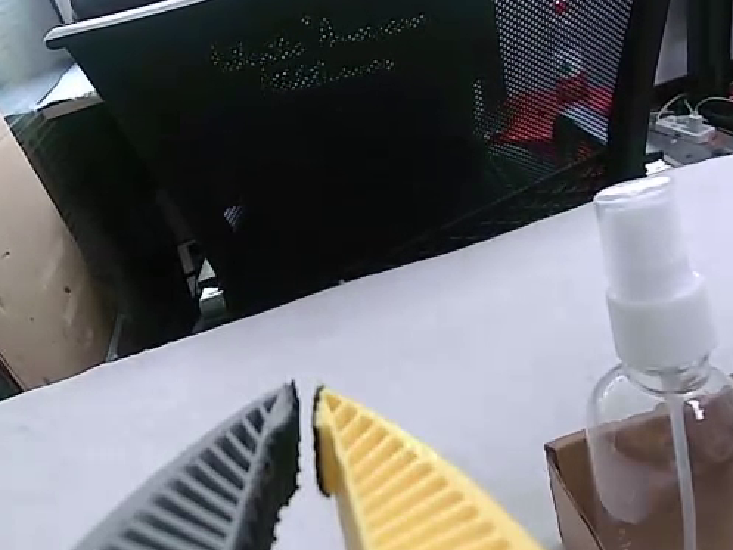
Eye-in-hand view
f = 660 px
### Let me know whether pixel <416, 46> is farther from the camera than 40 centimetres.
yes

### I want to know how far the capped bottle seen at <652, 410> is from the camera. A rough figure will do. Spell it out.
seventeen centimetres

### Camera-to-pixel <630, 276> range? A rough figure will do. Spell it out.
sixteen centimetres

